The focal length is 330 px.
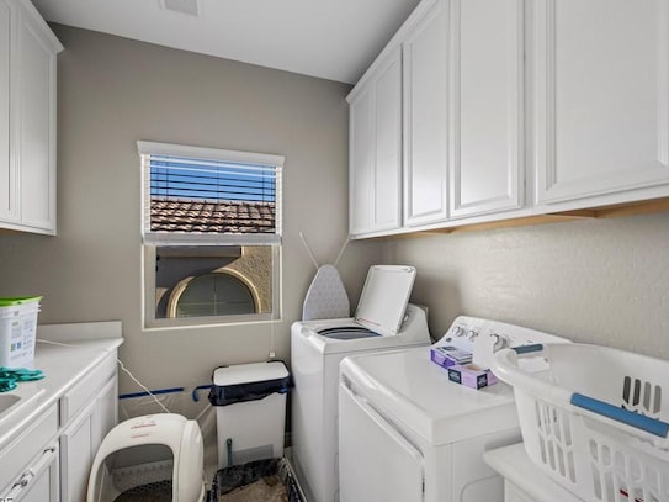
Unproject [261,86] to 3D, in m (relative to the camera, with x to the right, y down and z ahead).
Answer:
(-0.52, -1.18, 2.42)

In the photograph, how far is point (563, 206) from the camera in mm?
1033

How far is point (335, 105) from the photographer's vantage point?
2.59 metres

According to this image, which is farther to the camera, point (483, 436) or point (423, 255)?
point (423, 255)

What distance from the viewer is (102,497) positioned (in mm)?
1729

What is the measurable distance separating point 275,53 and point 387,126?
0.95 metres

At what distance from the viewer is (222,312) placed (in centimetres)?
240

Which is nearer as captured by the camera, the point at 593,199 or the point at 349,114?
the point at 593,199

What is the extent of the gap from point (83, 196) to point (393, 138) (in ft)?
6.23

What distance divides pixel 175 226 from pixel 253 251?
1.79ft

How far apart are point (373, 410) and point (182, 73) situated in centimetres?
235

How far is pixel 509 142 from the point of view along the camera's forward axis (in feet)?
3.88

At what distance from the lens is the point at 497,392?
1129 millimetres

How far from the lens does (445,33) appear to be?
150 centimetres

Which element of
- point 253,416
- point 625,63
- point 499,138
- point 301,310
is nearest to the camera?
point 625,63

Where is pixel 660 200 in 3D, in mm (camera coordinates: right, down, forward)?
(900, -139, 912)

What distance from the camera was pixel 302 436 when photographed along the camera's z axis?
2.02 metres

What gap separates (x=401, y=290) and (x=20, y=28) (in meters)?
2.34

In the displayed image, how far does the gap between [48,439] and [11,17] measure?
1828 mm

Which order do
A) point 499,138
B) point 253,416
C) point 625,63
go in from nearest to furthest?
point 625,63 < point 499,138 < point 253,416

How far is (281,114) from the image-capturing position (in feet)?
8.07

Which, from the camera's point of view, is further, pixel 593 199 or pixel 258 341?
pixel 258 341

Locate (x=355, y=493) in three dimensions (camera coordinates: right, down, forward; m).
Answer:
(0.09, 0.98, 1.34)
